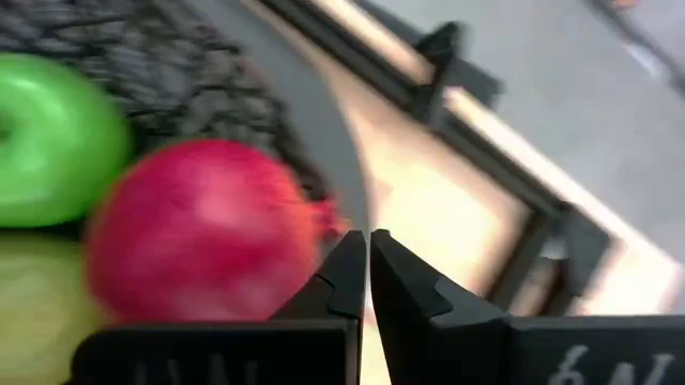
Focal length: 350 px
Question: Pick the farther one: the point at x=450, y=150 or the point at x=562, y=45.
Answer: point at x=562, y=45

Question: Depth of the point at x=664, y=97 from the viewer (centimeters)? Number only.
Answer: 137.6

Question: Relative to the camera, is the point at x=385, y=277 nearer than the point at x=27, y=291? Write 1 for yes and 0 for no.
Answer: 1

